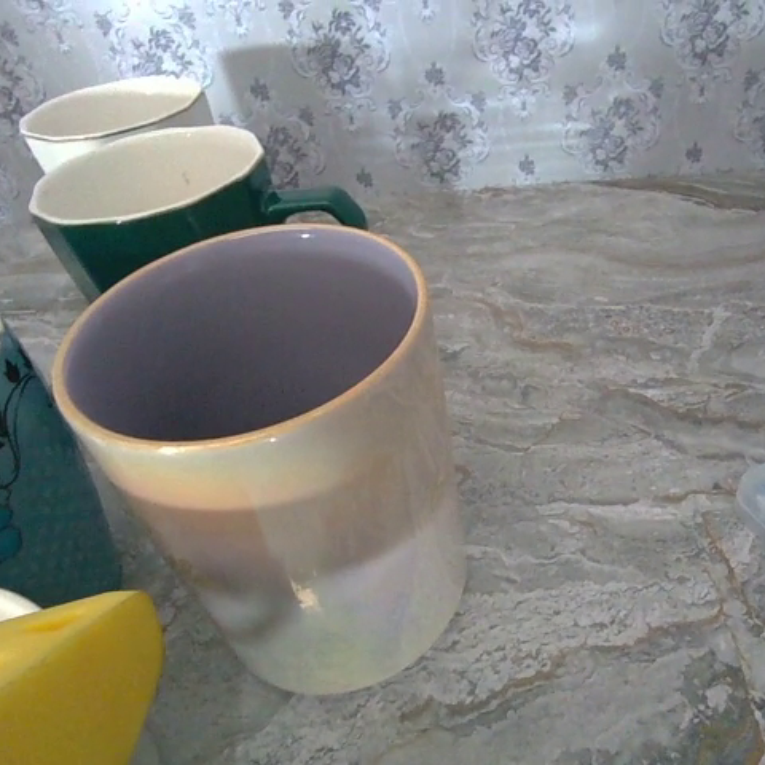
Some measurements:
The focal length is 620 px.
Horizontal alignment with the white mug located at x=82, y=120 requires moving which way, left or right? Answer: left
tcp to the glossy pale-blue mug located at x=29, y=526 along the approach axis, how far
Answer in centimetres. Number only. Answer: 7.2
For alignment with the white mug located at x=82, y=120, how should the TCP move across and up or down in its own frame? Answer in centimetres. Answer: left by 19.3 / up by 5.9
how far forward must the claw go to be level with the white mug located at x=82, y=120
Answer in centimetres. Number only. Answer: 27.2
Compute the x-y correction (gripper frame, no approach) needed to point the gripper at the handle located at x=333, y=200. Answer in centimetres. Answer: left by 4.7 / up by 3.5
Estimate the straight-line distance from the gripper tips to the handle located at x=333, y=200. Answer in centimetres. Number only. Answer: 17.6
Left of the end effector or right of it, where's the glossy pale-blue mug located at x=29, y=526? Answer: left
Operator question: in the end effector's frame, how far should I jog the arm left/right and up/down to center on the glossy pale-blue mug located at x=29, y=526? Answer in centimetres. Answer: left by 12.3 / down by 3.9
